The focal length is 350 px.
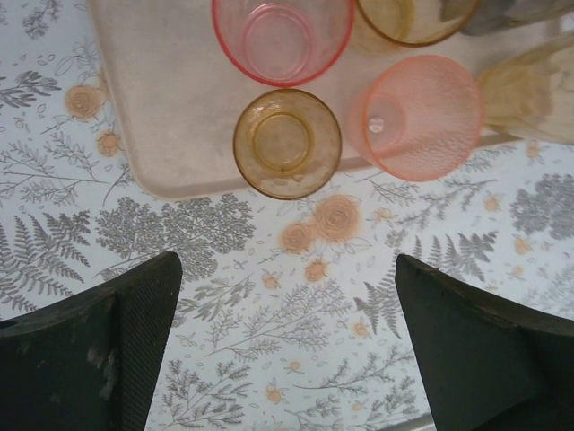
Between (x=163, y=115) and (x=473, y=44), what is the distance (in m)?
0.274

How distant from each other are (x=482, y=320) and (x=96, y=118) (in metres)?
0.319

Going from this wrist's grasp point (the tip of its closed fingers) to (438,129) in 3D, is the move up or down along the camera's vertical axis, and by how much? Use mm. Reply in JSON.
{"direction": "up", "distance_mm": 81}

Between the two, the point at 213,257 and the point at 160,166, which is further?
the point at 213,257

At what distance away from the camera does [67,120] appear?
298 mm

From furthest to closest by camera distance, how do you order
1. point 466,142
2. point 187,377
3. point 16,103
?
1. point 187,377
2. point 16,103
3. point 466,142

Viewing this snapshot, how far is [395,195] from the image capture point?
1.090 ft

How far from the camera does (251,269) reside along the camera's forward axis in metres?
0.340

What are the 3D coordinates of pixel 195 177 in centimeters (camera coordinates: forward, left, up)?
(31.3, 7.8, 3.5)

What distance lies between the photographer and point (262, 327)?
1.166 ft

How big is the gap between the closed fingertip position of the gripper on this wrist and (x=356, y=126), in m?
0.137

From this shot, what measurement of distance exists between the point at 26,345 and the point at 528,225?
409 mm

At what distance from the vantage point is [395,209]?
33.5 centimetres

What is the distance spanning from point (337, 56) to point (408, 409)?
0.378 m

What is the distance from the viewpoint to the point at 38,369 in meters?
0.066

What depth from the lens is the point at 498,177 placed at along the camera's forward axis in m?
0.335

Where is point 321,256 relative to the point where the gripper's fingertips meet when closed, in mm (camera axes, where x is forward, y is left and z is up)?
(193, -36, -20)

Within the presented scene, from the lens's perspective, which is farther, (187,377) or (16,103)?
(187,377)

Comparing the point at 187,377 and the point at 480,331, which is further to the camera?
the point at 187,377

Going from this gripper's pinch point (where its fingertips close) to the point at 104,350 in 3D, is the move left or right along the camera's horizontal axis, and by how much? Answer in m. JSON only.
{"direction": "left", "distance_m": 0.047}

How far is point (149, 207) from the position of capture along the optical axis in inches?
12.59

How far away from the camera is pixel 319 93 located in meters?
0.303

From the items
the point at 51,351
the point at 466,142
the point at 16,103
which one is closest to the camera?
the point at 51,351

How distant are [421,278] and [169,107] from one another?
25.6 cm

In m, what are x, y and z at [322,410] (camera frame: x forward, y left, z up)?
(0.385, -0.043, -0.214)

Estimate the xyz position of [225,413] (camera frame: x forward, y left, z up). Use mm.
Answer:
(378, 63, -213)

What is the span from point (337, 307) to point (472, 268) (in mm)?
143
